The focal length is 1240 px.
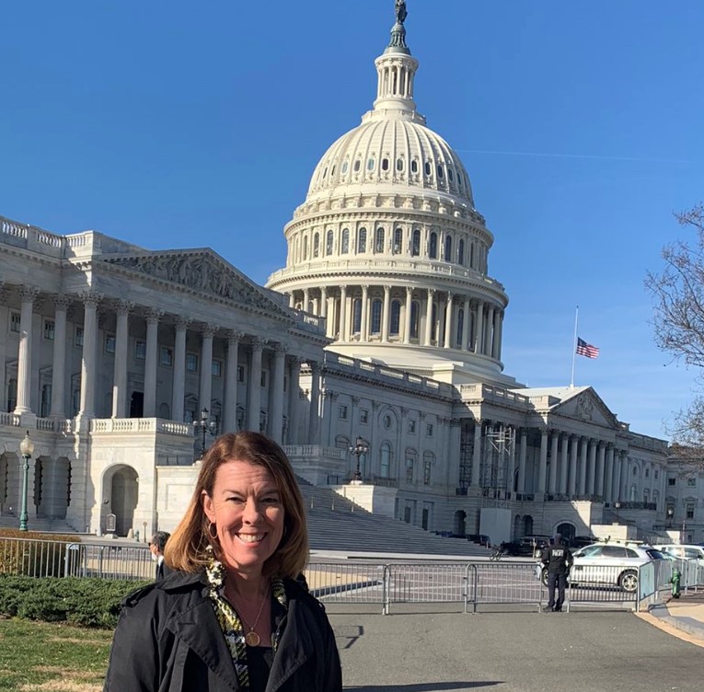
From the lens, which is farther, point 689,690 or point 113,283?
point 113,283

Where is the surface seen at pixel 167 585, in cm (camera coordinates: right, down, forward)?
(-67, 88, 451)

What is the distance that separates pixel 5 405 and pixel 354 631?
165 feet

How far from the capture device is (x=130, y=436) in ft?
225

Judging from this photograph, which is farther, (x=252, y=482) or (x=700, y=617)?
(x=700, y=617)

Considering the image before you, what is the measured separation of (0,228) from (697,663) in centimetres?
5520

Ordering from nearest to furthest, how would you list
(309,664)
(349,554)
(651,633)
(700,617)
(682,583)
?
(309,664) → (651,633) → (700,617) → (682,583) → (349,554)

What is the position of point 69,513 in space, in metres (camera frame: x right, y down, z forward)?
(-16.03, 9.48, 69.88)

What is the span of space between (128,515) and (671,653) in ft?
176

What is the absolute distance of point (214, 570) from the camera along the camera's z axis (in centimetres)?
470

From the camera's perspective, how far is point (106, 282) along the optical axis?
71.3 metres

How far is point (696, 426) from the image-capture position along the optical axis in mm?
27077

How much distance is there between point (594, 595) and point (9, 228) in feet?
139

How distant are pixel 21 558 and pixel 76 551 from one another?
1.28 m

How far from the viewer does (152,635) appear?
14.5 ft

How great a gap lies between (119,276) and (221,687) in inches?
2735

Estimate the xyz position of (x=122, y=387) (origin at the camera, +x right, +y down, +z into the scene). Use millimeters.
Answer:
(-13649, 2493, 73621)

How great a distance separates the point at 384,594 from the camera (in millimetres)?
29646

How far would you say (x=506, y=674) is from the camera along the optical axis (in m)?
18.1

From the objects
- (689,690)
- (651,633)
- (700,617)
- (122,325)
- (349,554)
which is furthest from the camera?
(122,325)

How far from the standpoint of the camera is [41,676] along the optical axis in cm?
1490

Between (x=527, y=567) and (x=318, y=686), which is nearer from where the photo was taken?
(x=318, y=686)

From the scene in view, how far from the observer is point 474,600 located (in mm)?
30584
